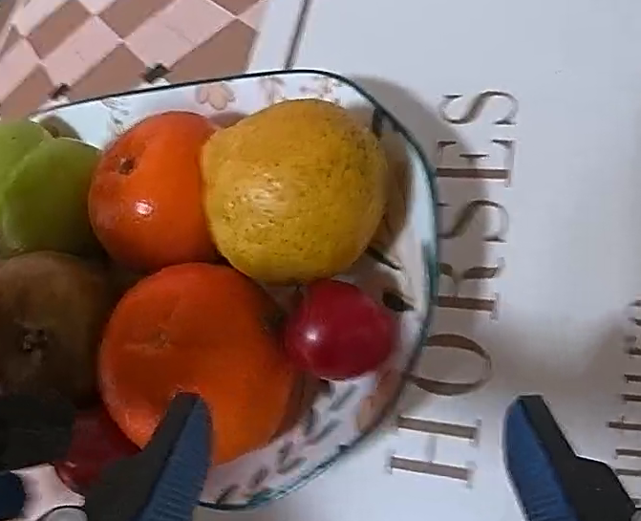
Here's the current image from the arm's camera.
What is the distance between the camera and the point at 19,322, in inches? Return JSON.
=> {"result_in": 7}
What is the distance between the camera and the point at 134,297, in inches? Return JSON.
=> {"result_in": 7}
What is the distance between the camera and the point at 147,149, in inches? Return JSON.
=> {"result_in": 8}
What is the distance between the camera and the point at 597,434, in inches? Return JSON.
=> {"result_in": 6}
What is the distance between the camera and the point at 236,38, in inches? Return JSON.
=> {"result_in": 11}
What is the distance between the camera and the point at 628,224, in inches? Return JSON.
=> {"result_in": 7}
